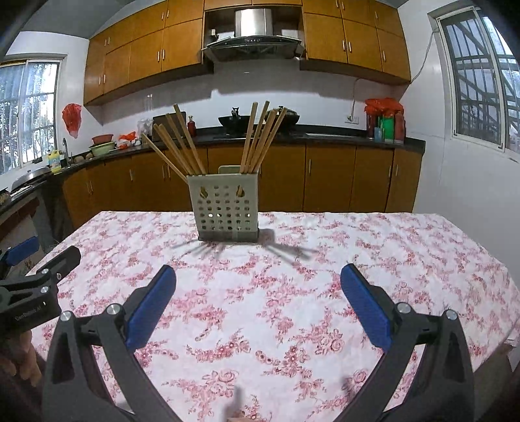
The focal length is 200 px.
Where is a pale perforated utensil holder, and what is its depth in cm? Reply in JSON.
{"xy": [224, 216], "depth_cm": 38.8}
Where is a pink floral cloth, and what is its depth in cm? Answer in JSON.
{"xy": [259, 333], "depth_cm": 21.4}
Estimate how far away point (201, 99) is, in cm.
180.4
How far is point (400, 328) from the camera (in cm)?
5.3
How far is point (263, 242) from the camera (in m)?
0.41
